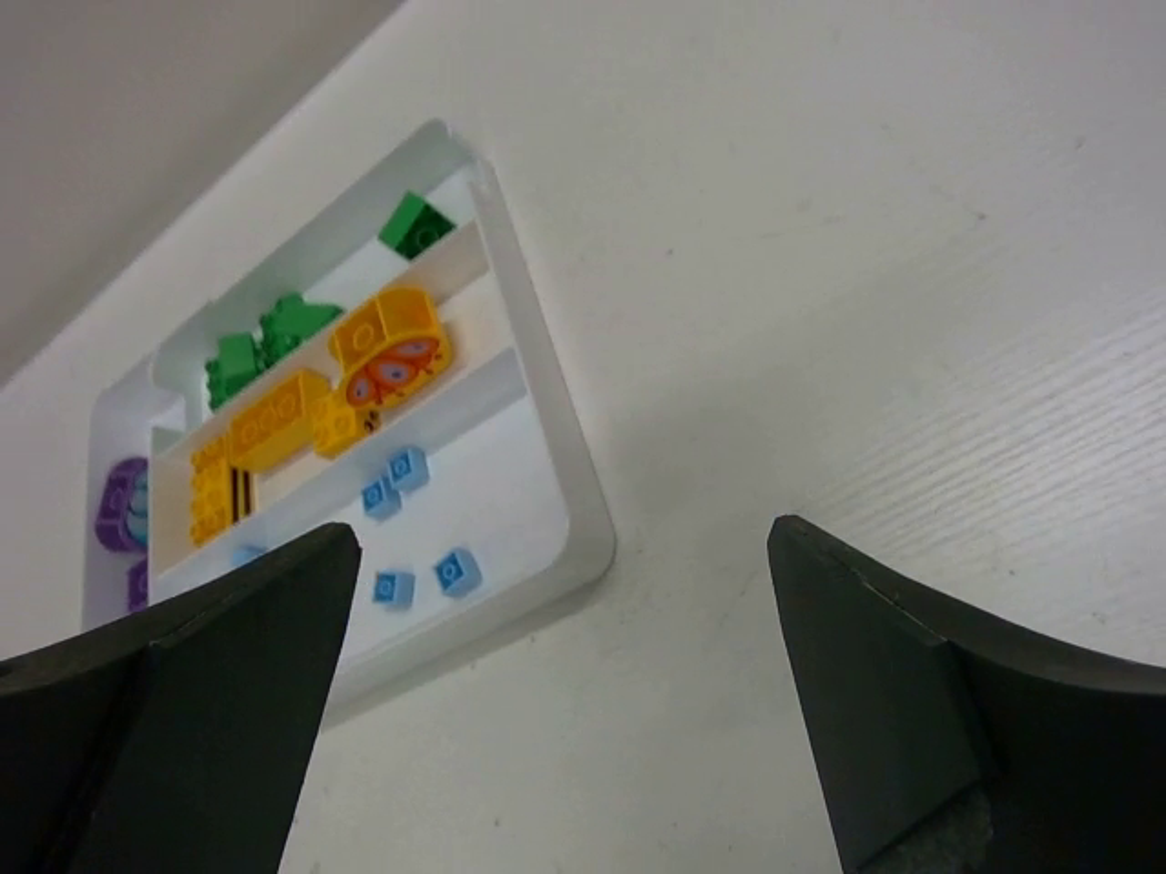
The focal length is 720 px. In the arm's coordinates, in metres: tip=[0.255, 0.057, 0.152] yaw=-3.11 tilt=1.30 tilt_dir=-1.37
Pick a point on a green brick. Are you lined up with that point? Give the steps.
Green brick: pixel (414, 226)
Spot straight below the gripper: (772, 613)
Error right in the image ≈ -0.159 m
Error up in the image ≈ 0.211 m
Image right, in the arm's axes = (cos(yaw), sin(yaw)) = (cos(-3.11), sin(-3.11)) = (-1.000, -0.032)
Image up, in the arm's axes = (-sin(yaw), cos(yaw)) = (0.032, -1.000)
Move = error right × image right + error up × image up = -0.159 × (-1.000, -0.032) + 0.211 × (0.032, -1.000) = (0.166, -0.206) m
Target = tip + move = (0.255, 0.057) + (0.166, -0.206) = (0.421, -0.149) m
Length of the move = √(0.166² + (-0.206)²) = 0.265 m
Lined up (within 0.02 m)? 0.265 ≥ 0.02, so no
